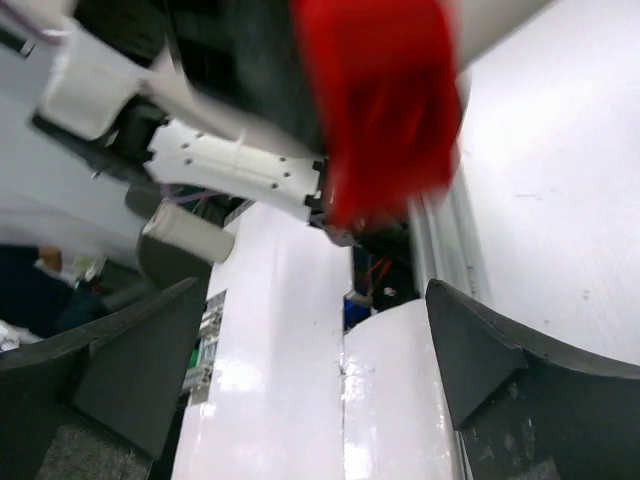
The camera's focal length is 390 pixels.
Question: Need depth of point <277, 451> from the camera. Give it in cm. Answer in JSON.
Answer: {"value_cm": 54.6}

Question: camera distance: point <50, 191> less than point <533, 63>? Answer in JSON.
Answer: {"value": false}

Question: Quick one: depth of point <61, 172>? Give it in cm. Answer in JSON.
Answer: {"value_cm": 249.6}

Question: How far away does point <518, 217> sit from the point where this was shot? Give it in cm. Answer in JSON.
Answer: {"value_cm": 42.1}

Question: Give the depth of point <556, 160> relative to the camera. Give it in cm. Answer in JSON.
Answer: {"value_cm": 41.5}

